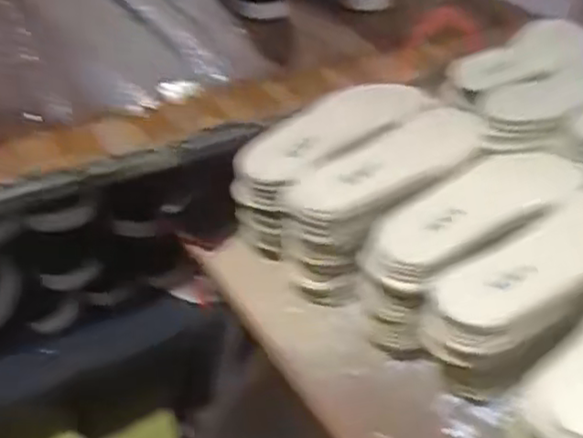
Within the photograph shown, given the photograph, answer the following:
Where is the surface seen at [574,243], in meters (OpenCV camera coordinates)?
(0.232, 0.020, 0.573)

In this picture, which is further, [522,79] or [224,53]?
[224,53]

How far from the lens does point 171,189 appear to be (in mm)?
762

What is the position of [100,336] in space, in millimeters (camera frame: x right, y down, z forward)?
(-248, 152, 908)

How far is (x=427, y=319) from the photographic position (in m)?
0.540

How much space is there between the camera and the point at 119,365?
0.900m

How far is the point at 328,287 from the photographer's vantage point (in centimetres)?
66.6

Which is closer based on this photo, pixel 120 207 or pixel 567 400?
pixel 567 400

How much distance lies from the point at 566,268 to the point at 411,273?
0.124m

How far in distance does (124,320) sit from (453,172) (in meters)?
0.490

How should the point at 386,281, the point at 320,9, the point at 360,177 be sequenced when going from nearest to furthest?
the point at 386,281
the point at 360,177
the point at 320,9

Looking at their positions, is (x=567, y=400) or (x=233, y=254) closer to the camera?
(x=567, y=400)

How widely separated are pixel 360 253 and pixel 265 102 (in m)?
0.289

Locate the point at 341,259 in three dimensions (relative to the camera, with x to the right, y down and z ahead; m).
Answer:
(0.046, 0.037, 0.634)

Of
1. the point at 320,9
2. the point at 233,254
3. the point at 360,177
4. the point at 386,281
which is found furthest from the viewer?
the point at 320,9

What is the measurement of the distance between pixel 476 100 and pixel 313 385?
0.387 m

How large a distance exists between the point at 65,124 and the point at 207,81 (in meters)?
0.187

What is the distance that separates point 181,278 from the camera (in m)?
0.927

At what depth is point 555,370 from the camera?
0.513m

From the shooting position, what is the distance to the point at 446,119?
736 millimetres

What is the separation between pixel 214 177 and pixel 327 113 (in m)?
0.146

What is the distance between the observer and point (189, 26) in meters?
0.973

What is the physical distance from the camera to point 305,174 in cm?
63.9
